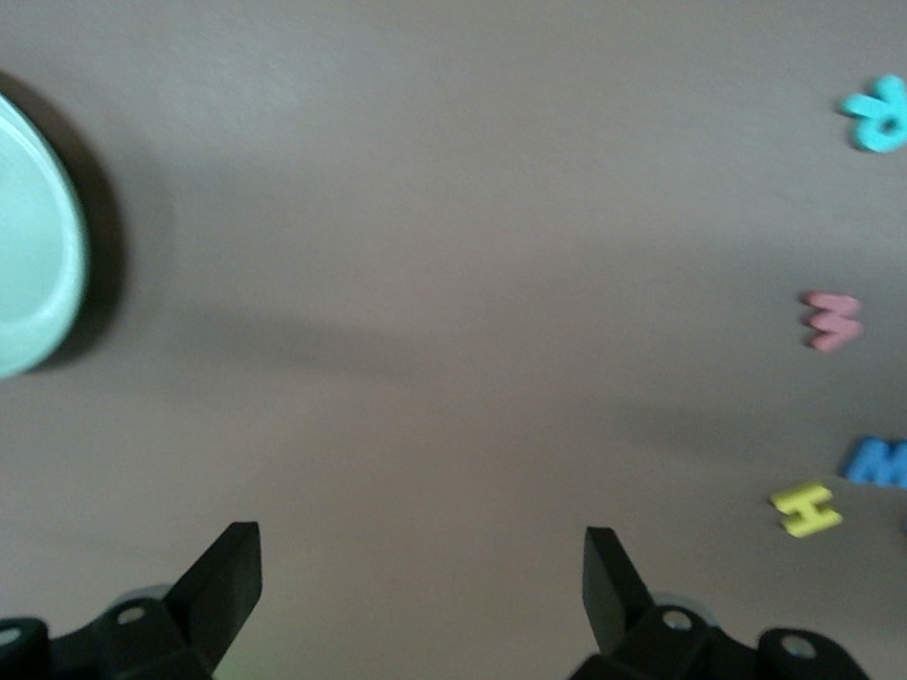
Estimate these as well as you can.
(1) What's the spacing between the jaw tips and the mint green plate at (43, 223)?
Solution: 33.6 cm.
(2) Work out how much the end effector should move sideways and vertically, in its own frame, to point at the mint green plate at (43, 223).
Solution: Left 25.0 cm and up 12.3 cm.
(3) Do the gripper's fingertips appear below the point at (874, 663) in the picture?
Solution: No.
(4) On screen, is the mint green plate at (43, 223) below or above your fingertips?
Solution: Above.
